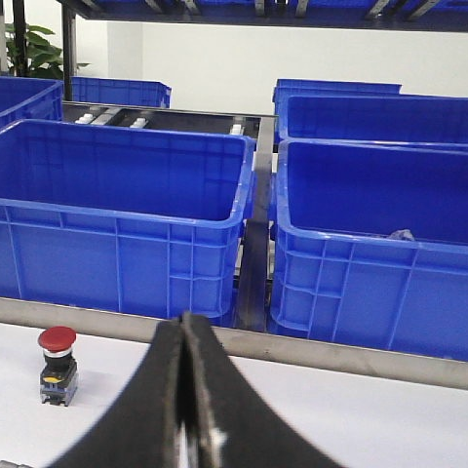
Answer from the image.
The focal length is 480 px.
How wide should I open the fingers to get around the red-capped push button, in millimeters?
=> 33 millimeters.
Depth estimate for the red-capped push button, please. Answer in millimeters.
=> 496 millimeters.
